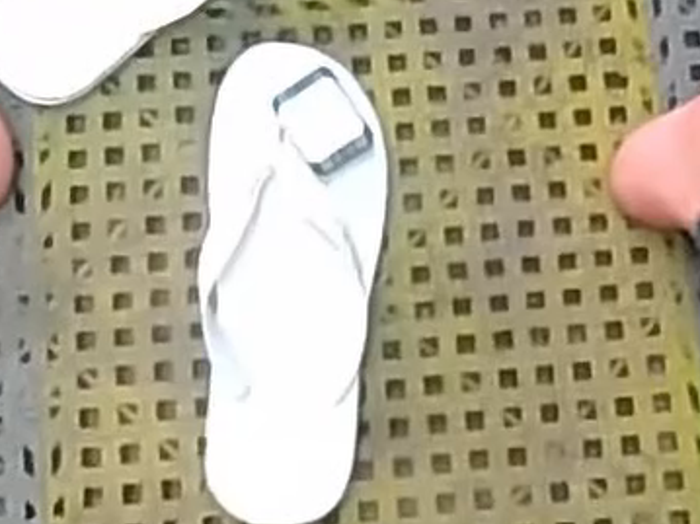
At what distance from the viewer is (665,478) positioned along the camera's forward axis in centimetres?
79.2

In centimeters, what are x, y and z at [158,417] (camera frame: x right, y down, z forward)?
(-11.4, 9.2, 78.3)

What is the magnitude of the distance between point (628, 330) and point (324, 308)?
0.617ft

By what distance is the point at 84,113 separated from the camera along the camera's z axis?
31.67 inches

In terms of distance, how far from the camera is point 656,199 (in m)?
0.76

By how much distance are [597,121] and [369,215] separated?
163mm

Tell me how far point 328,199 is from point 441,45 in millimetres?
135

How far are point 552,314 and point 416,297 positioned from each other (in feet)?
0.27

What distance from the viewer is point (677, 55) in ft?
2.72

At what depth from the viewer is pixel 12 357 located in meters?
0.78

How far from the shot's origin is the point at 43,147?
802mm

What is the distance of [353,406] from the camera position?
2.509 ft

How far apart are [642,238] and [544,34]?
0.473 feet

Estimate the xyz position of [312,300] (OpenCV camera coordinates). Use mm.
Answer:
(-22, 22, 765)

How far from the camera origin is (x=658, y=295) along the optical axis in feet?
2.63

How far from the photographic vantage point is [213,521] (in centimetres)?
77.6

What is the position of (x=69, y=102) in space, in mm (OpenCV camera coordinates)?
(-175, -100, 801)

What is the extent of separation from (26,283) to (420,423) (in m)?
0.25
